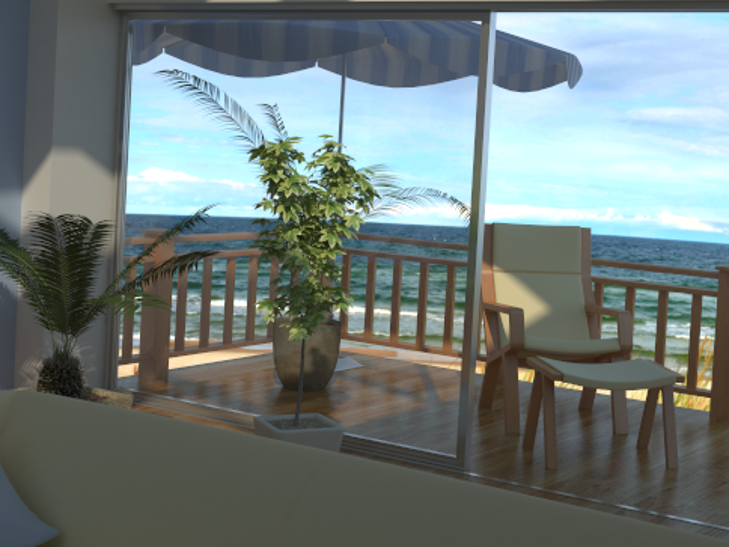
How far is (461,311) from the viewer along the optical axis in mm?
5767

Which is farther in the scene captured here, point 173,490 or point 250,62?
point 250,62

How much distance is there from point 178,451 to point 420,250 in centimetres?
264

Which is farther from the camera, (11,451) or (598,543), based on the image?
(11,451)

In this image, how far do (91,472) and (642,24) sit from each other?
358 inches

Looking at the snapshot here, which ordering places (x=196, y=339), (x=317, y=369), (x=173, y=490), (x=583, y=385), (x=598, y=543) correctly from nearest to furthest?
(x=598, y=543)
(x=173, y=490)
(x=583, y=385)
(x=317, y=369)
(x=196, y=339)

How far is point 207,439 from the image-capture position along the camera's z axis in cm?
340

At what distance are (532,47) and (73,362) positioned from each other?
2903 millimetres

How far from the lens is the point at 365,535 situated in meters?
2.98

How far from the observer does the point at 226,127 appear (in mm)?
6510

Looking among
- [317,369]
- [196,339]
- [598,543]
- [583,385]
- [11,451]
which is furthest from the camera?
[196,339]

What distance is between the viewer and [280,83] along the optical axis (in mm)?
6296

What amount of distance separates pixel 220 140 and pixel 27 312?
1288mm

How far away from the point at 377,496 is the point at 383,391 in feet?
9.84

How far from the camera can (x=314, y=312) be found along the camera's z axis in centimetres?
546

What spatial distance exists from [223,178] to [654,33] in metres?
6.18

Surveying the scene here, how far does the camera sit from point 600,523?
2777mm

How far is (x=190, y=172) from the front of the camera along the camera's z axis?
21.9ft

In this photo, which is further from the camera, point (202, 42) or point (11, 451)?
point (202, 42)

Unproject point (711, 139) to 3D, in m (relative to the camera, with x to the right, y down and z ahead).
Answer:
(3.04, -1.17, 11.47)

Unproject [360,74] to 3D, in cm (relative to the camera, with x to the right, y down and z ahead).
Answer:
(-2, -90, 602)

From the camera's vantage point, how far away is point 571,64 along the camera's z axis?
753cm

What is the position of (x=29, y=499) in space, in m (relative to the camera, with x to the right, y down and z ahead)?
(-0.85, 0.58, 3.56)
